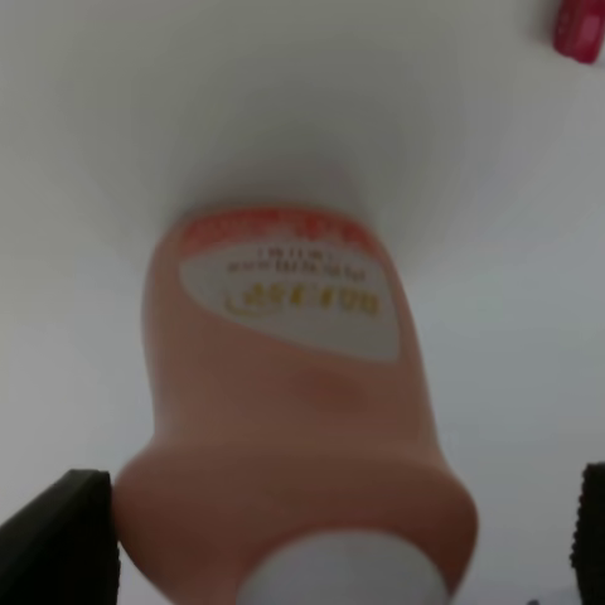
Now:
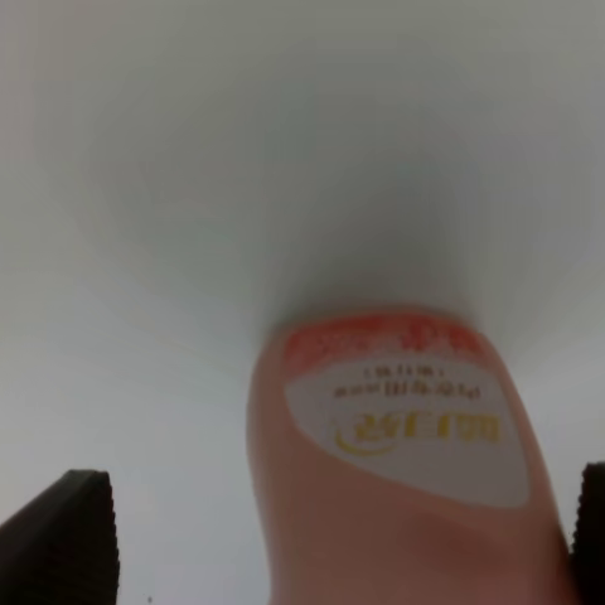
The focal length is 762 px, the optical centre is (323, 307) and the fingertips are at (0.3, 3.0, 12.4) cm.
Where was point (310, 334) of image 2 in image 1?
[210, 222]
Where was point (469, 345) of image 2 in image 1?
[360, 239]
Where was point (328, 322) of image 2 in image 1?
[228, 212]
